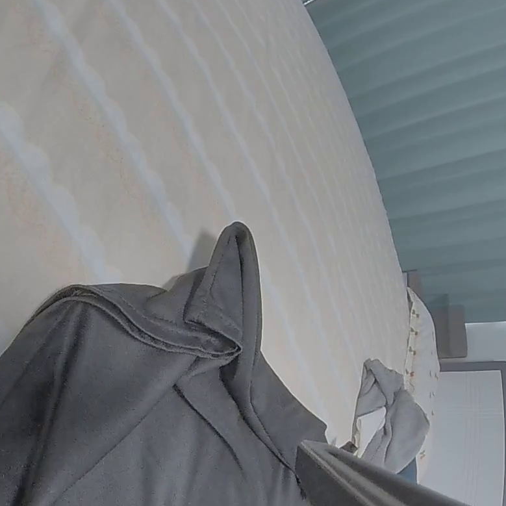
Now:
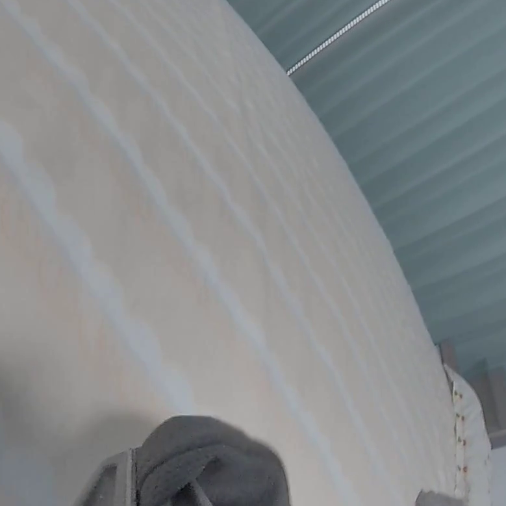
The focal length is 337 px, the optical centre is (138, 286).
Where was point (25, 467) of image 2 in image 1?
[177, 216]
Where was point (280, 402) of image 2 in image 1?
[277, 234]
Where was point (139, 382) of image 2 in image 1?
[215, 195]
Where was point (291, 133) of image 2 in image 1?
[298, 67]
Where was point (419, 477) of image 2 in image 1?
[369, 349]
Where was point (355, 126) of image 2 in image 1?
[357, 64]
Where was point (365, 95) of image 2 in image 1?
[370, 38]
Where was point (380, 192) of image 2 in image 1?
[371, 128]
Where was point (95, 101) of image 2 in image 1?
[184, 42]
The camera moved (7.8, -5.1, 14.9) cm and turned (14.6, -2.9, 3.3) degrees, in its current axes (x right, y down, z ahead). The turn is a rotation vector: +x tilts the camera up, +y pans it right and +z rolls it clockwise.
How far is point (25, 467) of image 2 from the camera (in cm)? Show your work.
In image 1: (177, 216)
Lens distortion: too large to triangulate
Depth by eye ≈ 10.2 cm
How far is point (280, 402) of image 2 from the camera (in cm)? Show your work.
In image 1: (277, 234)
Lens distortion: too large to triangulate
Depth by eye ≈ 20.3 cm
